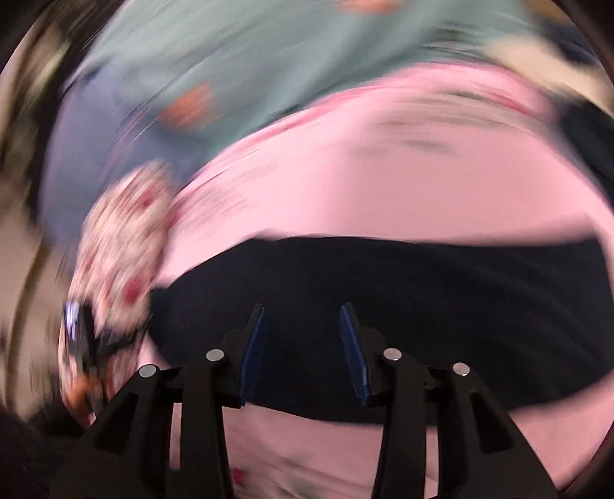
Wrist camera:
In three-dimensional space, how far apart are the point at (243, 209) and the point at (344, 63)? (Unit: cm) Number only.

44.7

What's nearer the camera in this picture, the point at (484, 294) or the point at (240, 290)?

point at (484, 294)

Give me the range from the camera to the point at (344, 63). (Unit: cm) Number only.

45.0

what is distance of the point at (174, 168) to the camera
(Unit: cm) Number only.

67.0

